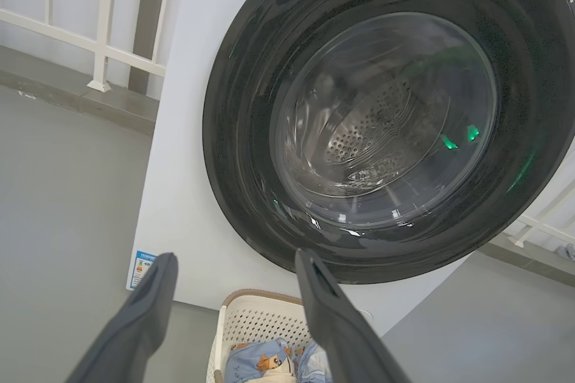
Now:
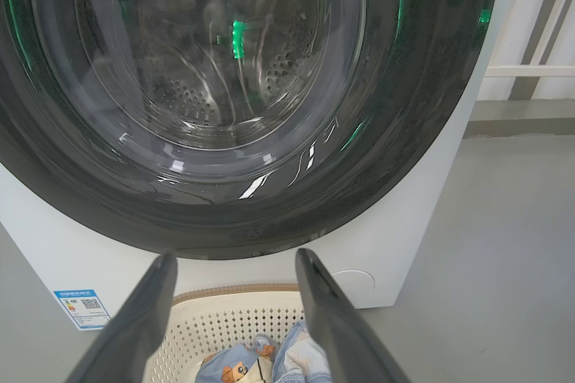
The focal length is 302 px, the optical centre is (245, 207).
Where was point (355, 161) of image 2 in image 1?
[427, 245]
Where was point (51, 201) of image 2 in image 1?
[217, 190]
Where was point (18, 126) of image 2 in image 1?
[241, 134]
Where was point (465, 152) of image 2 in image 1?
hidden
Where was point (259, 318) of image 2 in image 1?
[288, 325]
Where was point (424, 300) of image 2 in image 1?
[388, 347]
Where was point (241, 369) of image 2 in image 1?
[276, 361]
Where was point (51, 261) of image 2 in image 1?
[159, 226]
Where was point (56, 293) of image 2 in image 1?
[138, 253]
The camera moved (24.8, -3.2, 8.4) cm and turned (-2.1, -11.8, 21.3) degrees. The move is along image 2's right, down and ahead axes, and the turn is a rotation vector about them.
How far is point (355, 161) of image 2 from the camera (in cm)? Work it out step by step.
Same point in image 1: (427, 245)
Lens distortion: small
With the camera's turn undone = (427, 245) rotated by (2.1, 11.8, -21.3) degrees = (524, 146)
Disparity in x = 524 - 355 = 169 px
Pixels from centre = 524 - 245 = 279 px
Depth = (focal length * move right - pixels from centre * move ahead) / disparity = (302 * 24.8 - 279 * 8.4) / 169 = (7489.6 - 2343.6) / 169 = 5146 / 169 = 30.4 cm
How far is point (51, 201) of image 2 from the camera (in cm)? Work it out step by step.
Same point in image 1: (217, 190)
Lens distortion: small
With the camera's turn undone = (217, 190) rotated by (2.1, 11.8, -21.3) degrees = (272, 179)
Disparity in x = 272 - 51 = 221 px
Pixels from centre = 272 - 245 = 27 px
Depth = (focal length * move right - pixels from centre * move ahead) / disparity = (302 * 24.8 - 27 * 8.4) / 221 = (7489.6 - 226.8) / 221 = 7262.8 / 221 = 32.9 cm
